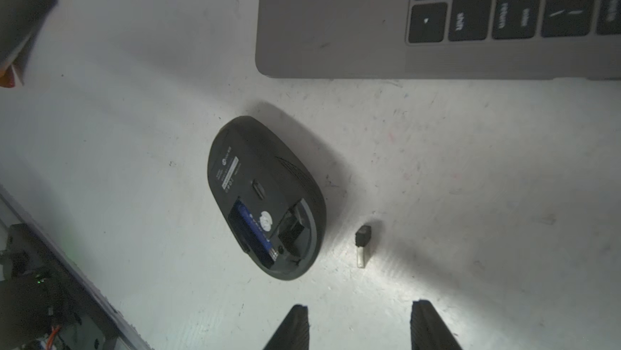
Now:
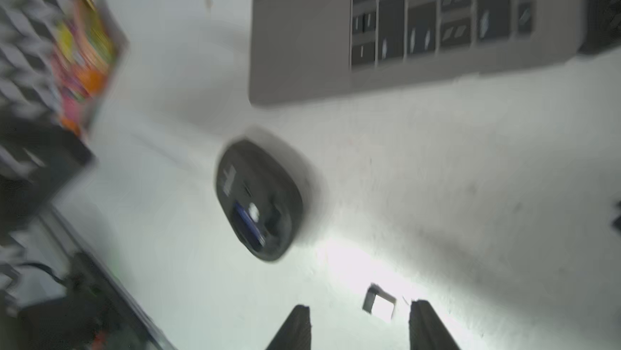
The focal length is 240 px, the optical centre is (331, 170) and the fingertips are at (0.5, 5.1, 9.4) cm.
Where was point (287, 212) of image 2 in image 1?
[312, 226]
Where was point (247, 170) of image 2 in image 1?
[255, 163]
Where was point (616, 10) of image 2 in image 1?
out of view
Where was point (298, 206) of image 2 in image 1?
[323, 217]
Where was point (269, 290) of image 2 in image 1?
[279, 307]
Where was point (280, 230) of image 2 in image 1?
[300, 247]
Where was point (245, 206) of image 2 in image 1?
[252, 210]
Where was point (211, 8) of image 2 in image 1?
out of view
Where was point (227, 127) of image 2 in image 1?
[221, 94]
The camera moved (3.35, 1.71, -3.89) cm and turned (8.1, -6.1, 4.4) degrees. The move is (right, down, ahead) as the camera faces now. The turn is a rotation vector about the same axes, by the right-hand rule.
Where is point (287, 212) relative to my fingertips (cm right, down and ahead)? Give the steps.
Same point in image 1: (312, 226)
Lens distortion: small
Without the rotation = (312, 226) rotated by (-8.1, 6.1, -4.4) degrees = (343, 263)
Parallax in x = 343 - 287 = 56 px
Pixels from centre = 343 - 331 = 12 px
Depth = (focal length * move right - pixels from centre * move ahead) / parallax = (240 * 3.35 - 12 * (-3.89)) / 56 = (804 - (-46.68)) / 56 = 850.68 / 56 = 15.2 cm
Right of the camera: about -2.8 cm
Down from the camera: about 2.5 cm
Offset = (right, down, depth) - fingertips = (-2.8, 2.5, 15.2) - (0.5, 5.1, 9.4) = (-3.3, -2.6, 5.8) cm
Would closing now pinch that exact spot? no
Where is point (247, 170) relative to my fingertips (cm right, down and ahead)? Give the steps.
Same point in image 1: (255, 163)
Lens distortion: small
Without the rotation = (255, 163) rotated by (-8.1, 6.1, -4.4) degrees = (283, 202)
Parallax in x = 283 - 247 = 36 px
Pixels from centre = 283 - 331 = -48 px
Depth = (focal length * move right - pixels from centre * move ahead) / parallax = (240 * 3.35 - (-48) * (-3.89)) / 36 = (804 - 186.72) / 36 = 617.28 / 36 = 17.1 cm
Right of the camera = (x - centre x) * depth / focal length = (247 - 331) * 17.1 / 240 = -6.0 cm
Down from the camera = (y - centre y) * depth / focal length = (170 - 170) * 17.1 / 240 = 0.0 cm
Offset = (right, down, depth) - fingertips = (-6.0, 0.0, 17.1) - (0.5, 5.1, 9.4) = (-6.5, -5.1, 7.7) cm
Would closing now pinch that exact spot? no
